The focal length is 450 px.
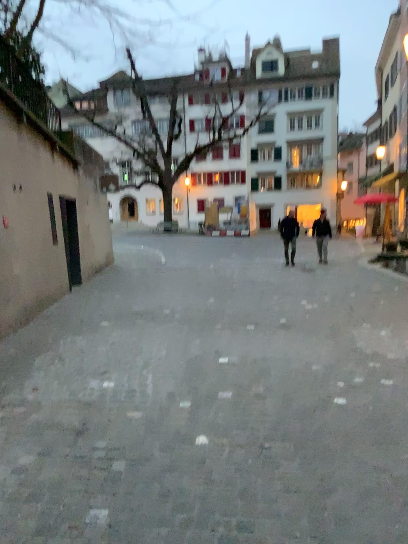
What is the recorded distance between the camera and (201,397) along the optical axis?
3.42m

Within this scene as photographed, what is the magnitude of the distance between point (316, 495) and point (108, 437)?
1274 mm

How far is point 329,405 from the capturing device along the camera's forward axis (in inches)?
128

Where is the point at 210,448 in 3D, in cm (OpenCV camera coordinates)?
(4, 108, 267)

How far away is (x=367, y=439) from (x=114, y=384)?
195cm

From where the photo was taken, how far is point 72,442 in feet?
8.96

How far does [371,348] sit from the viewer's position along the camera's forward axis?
14.9 ft

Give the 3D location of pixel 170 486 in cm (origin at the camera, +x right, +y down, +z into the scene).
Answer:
(-17, 112, 230)

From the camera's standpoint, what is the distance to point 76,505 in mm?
2143

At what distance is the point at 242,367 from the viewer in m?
4.09

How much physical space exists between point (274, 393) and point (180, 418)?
0.83 metres

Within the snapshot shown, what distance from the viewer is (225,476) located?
2391 millimetres

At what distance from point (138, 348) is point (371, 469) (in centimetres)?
274

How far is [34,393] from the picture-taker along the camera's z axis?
3.50 metres

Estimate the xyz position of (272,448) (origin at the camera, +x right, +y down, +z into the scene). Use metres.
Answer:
(0.41, 1.08, 2.66)

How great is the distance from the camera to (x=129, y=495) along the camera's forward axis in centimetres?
222
